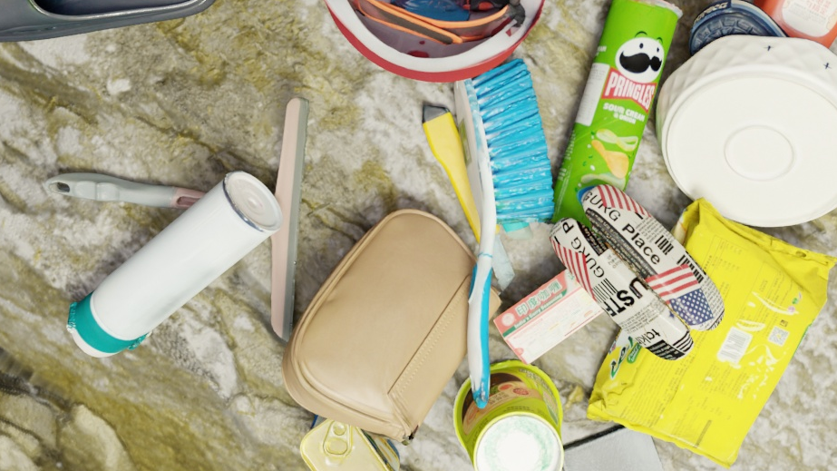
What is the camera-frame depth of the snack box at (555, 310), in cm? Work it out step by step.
Edges: (507, 346), (587, 291)
Real span across the view ~ 9.5 cm
Apparent span = sqrt((587 - 507)**2 + (346 - 291)**2) = 97 px
Focal length ~ 830 px
Depth = focal length * real span / apparent span = 830 * 9.5 / 97 = 81.3 cm
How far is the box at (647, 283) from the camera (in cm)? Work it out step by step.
Edges: (581, 190), (712, 330)
Real span across the view ~ 17.2 cm
Apparent span = sqrt((712 - 581)**2 + (330 - 190)**2) = 192 px
Depth = focal length * real span / apparent span = 830 * 17.2 / 192 = 74.4 cm
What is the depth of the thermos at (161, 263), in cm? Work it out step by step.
Edges: (79, 348), (268, 188)
Real span across the view ~ 22.8 cm
Apparent span = sqrt((268 - 79)**2 + (348 - 188)**2) = 248 px
Depth = focal length * real span / apparent span = 830 * 22.8 / 248 = 76.3 cm
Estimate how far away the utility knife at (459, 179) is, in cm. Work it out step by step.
Edges: (431, 104), (502, 289)
Real span across the view ~ 19.9 cm
Apparent span = sqrt((502 - 431)**2 + (289 - 104)**2) = 198 px
Depth = focal length * real span / apparent span = 830 * 19.9 / 198 = 83.4 cm
